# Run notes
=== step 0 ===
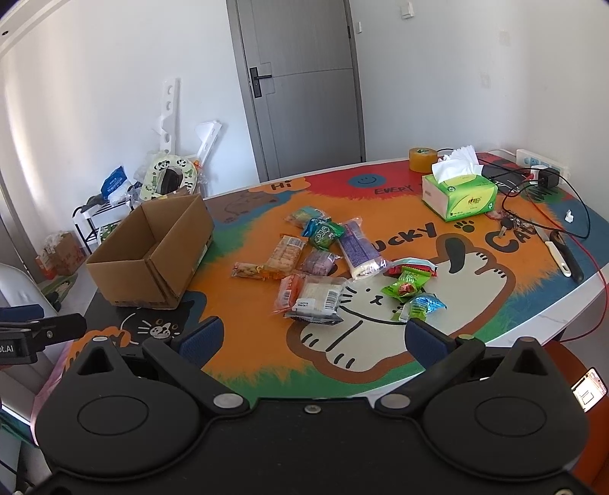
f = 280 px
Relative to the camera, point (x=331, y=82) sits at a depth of 69.4 in.
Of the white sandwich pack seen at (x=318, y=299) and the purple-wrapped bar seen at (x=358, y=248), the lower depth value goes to the white sandwich pack.
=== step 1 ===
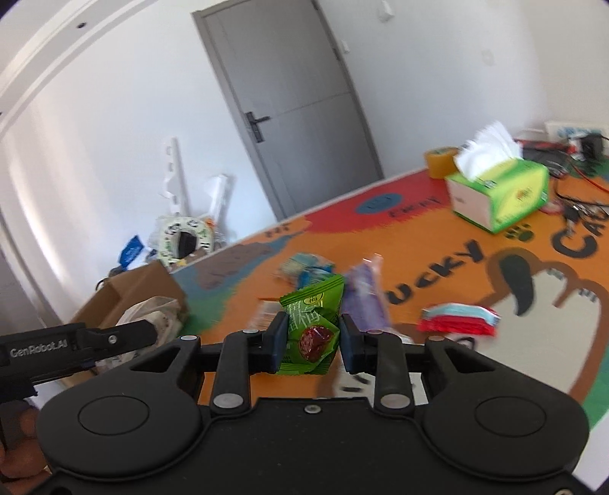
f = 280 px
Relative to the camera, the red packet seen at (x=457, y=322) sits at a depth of 7.9 in.
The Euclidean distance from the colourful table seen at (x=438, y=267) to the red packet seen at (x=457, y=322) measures 3.9 in.
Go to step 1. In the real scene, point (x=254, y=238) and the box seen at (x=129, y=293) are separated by 13.0 in, point to point.
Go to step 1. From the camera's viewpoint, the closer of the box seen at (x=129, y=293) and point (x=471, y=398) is point (x=471, y=398).
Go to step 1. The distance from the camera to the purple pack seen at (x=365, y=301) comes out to 9.7 in.
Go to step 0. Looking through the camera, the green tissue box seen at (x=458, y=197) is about 17.3 in away.
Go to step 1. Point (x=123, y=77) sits 54.1 in from the camera.
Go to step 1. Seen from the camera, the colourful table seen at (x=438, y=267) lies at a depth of 11.4 in.
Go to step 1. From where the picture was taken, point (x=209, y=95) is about 62.1 in away.
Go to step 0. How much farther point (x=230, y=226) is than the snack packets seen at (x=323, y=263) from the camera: 6.7 in.
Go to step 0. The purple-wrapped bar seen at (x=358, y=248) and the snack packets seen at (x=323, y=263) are 2.1 in apart.
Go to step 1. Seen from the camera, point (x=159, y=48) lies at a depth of 53.5 in.
